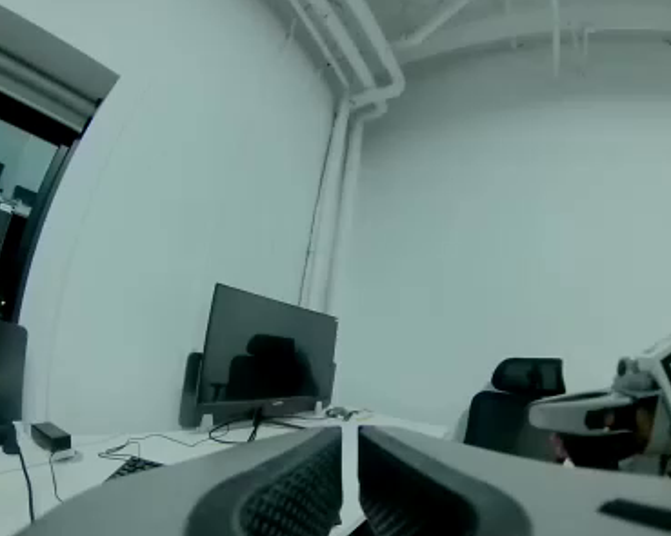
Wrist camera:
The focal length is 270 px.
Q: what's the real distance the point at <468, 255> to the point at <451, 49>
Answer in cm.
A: Somewhere around 183.2 centimeters.
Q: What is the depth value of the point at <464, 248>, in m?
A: I'd say 1.374 meters.
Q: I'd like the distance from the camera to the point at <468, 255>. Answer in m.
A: Looks like 1.352 meters.
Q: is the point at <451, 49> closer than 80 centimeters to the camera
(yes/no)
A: no
